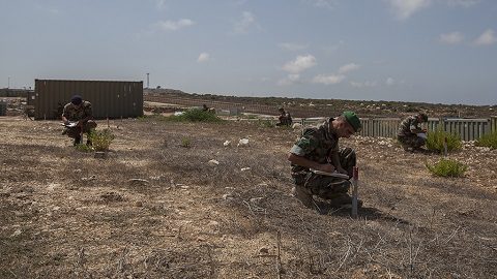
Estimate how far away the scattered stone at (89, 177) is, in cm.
634.0
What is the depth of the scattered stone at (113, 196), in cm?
526.2
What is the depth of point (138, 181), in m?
6.117
